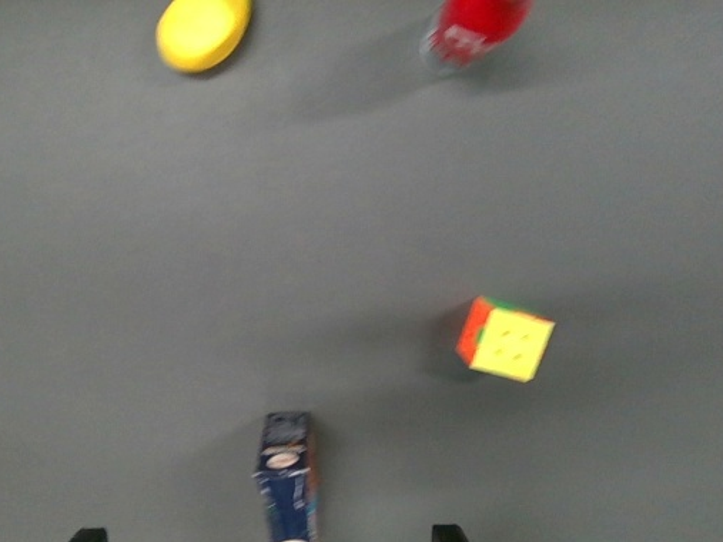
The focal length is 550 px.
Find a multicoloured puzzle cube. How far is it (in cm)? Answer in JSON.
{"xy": [504, 341], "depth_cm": 43.4}
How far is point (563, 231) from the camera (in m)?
0.48
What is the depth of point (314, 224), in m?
0.49
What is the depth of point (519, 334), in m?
0.43
